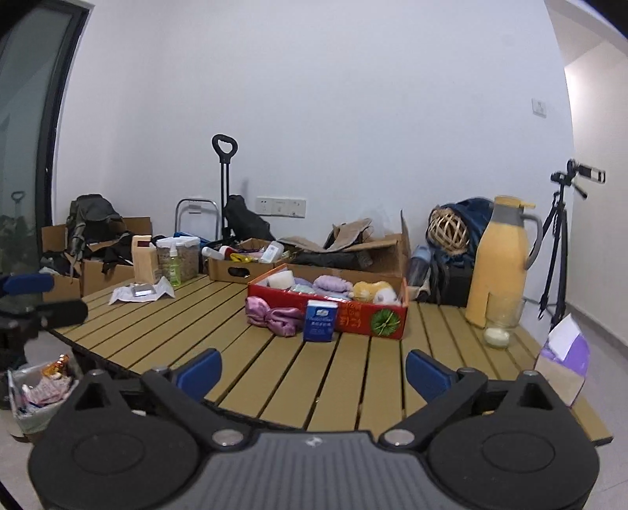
Could you estimate how far the spot at x=265, y=282 is from the camera?
a: 314 mm b: 1373 mm c: 150 mm d: 657 mm
d: 657 mm
Could you estimate how far the spot at x=192, y=323 is from the camera?
a: 1007 mm b: 550 mm
b: 550 mm
Could you estimate how far the spot at x=492, y=396 is from the camera?
a: 76 mm b: 46 mm
a: 76 mm
